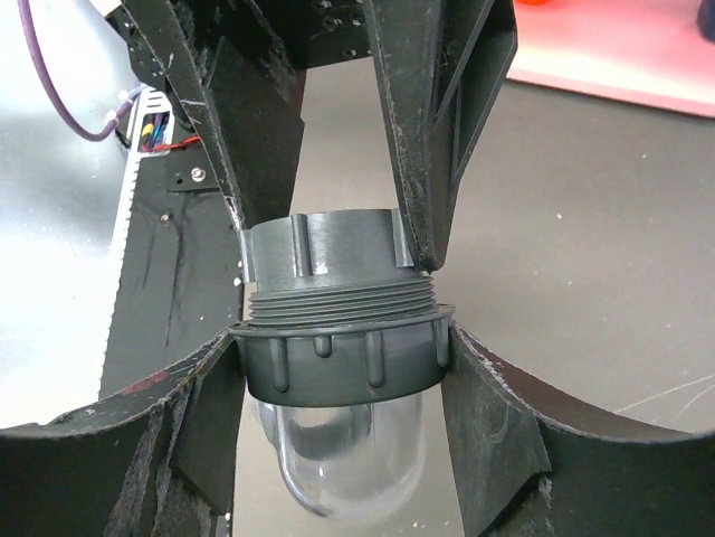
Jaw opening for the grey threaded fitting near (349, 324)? 5.1 cm.
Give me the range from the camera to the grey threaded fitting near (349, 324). 10.9 cm.
